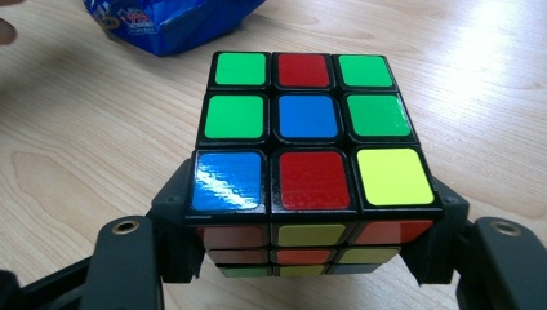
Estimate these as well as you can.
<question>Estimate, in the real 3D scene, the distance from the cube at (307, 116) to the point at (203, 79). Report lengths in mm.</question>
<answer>152 millimetres.</answer>
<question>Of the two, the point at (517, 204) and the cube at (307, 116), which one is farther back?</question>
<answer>The point at (517, 204).</answer>
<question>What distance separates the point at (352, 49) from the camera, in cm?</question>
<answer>22.1 centimetres.</answer>
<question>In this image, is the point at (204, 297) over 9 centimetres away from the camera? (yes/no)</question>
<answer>Yes.</answer>
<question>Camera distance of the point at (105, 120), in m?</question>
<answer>0.188 metres.</answer>
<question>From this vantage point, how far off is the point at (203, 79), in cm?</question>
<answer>20.7 centimetres.</answer>
